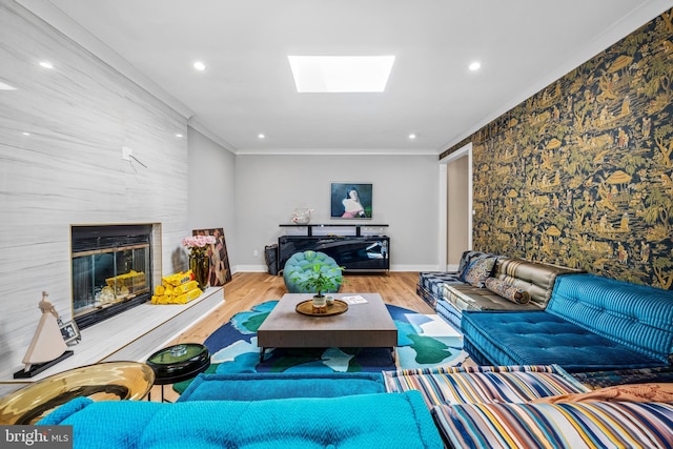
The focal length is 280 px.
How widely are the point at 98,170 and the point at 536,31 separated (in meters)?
3.75

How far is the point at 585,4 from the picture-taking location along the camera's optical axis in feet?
6.39

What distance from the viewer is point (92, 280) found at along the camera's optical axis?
253 centimetres

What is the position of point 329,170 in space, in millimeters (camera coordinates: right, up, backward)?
(-147, 1157, -6082)

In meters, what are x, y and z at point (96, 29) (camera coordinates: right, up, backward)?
(-1.85, 1.50, -2.17)

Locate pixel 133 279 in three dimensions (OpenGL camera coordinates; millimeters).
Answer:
(-2204, -592, -3053)

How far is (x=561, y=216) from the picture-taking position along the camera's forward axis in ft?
9.10

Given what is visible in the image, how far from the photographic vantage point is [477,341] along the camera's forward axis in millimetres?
2162

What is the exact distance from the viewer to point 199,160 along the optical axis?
14.6ft

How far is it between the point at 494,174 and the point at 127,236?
4537 mm

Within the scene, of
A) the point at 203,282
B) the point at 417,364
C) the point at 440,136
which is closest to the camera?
the point at 417,364

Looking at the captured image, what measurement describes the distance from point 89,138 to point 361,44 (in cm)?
238

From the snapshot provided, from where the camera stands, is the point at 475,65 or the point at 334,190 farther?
the point at 334,190

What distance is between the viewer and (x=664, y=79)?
6.21 feet

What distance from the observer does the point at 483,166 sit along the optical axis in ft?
13.9

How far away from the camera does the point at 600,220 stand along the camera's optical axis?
7.71ft

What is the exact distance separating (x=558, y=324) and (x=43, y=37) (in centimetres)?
424

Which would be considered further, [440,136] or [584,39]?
[440,136]

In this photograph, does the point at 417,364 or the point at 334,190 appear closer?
the point at 417,364

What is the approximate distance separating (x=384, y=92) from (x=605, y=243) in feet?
8.32

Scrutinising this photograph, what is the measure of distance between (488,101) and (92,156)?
4209 mm

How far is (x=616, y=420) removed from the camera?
662 millimetres

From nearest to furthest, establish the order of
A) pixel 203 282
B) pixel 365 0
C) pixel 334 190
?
1. pixel 365 0
2. pixel 203 282
3. pixel 334 190
